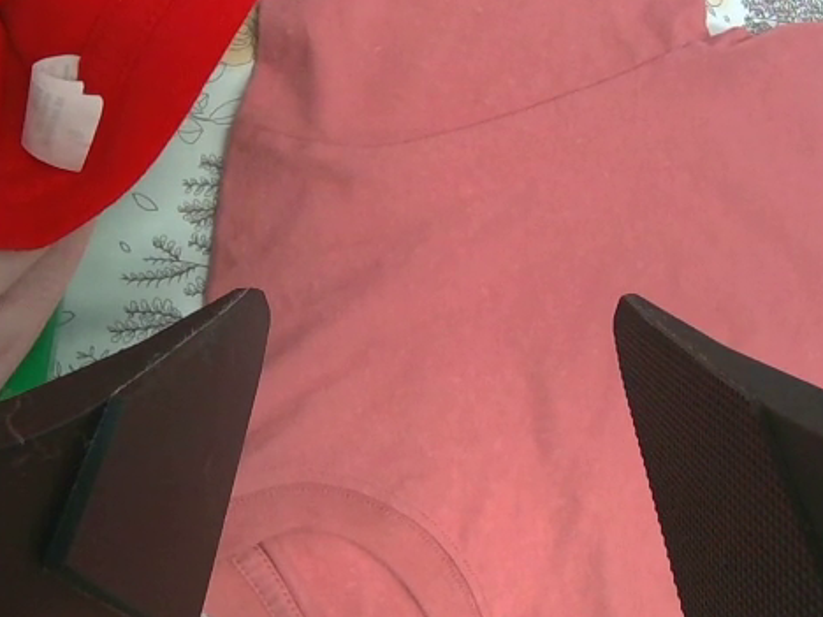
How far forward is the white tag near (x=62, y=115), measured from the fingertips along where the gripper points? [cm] Approx. 4.2 cm.
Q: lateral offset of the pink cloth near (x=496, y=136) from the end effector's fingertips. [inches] 0.9 in to the right.
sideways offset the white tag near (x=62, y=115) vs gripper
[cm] 8.9 cm to the left.
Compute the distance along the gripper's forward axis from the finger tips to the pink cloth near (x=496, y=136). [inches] Approx. 5.2 in.
